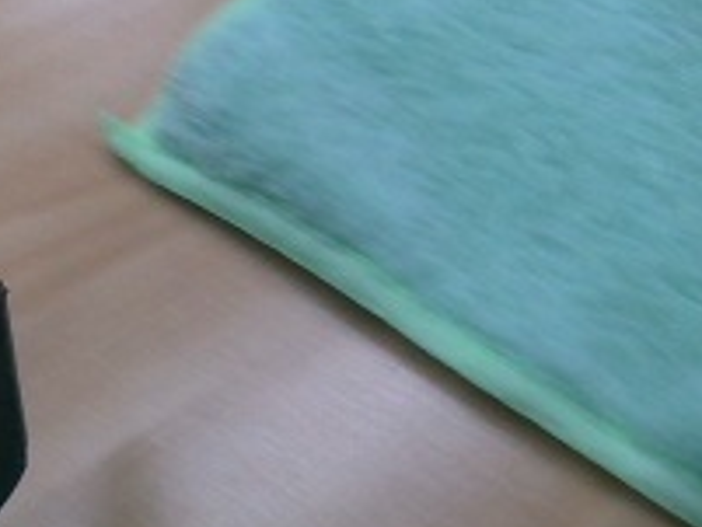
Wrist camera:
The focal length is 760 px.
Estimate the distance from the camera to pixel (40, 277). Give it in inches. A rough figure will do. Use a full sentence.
Looking through the camera, pixel (40, 277) is about 5 inches away.

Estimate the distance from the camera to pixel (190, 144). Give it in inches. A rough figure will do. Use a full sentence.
Looking through the camera, pixel (190, 144) is about 6 inches away.

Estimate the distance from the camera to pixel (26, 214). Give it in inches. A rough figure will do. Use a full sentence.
Looking through the camera, pixel (26, 214) is about 6 inches away.

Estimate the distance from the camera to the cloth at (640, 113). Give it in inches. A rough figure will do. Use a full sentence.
Looking through the camera, the cloth at (640, 113) is about 6 inches away.

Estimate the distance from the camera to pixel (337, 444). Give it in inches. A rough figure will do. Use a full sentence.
Looking through the camera, pixel (337, 444) is about 5 inches away.

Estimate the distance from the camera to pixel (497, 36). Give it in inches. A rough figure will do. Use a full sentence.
Looking through the camera, pixel (497, 36) is about 6 inches away.

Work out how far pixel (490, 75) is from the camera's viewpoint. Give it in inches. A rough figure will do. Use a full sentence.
The picture puts pixel (490, 75) at a depth of 6 inches.

